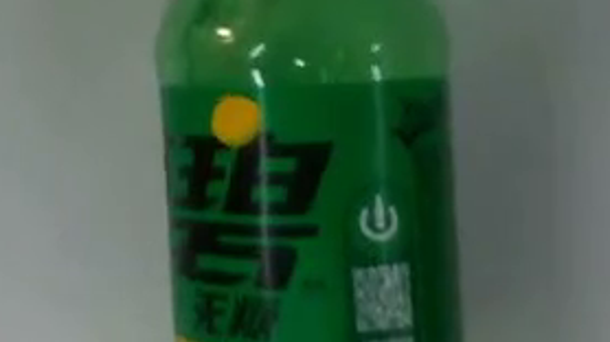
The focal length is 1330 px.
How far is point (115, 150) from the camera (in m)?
0.317
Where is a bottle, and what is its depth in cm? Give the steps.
Position in the image: (303, 33)
Endpoints: (167, 137), (447, 123)
Apparent span = sqrt((447 - 167)**2 + (137 - 123)**2) = 280 px
Physical span ~ 5.7 cm
Distance = focal length * physical span / apparent span = 1330 * 5.7 / 280 = 27.1 cm
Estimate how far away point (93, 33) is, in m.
0.317
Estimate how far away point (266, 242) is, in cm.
26.0
